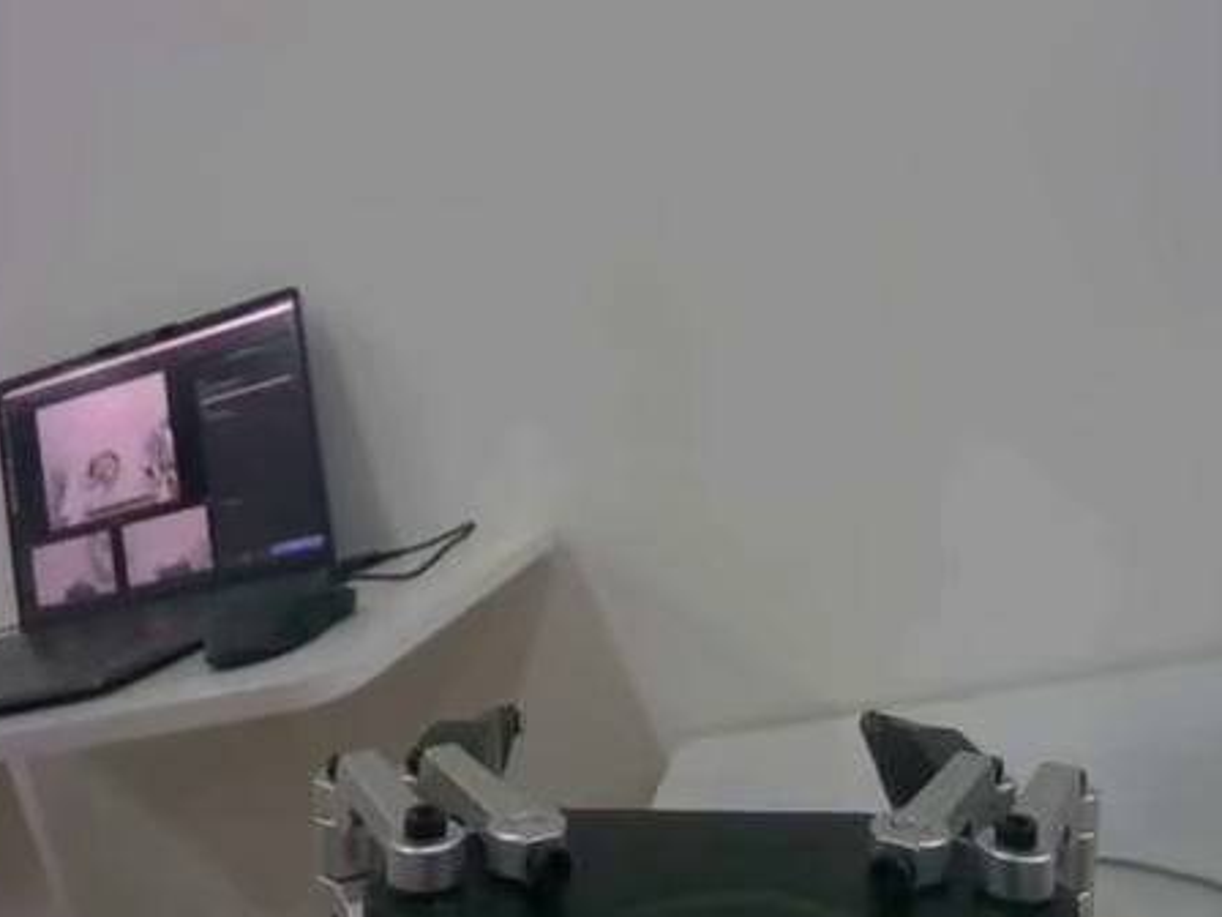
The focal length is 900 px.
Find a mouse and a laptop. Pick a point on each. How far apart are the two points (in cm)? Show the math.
Mouse: at (271, 615), depth: about 50.9 cm
Laptop: at (156, 435), depth: about 79.4 cm
Offset across the image: about 25.9 cm
Depth offset = 79.4 - 50.9 = 28.5 cm
Distance = sqrt(offset across the image^2 + depth offset^2) = sqrt(25.9^2 + 28.5^2) = 38.5 cm
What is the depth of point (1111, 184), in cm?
63.9
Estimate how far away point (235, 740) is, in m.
0.874
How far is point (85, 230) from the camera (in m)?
0.819
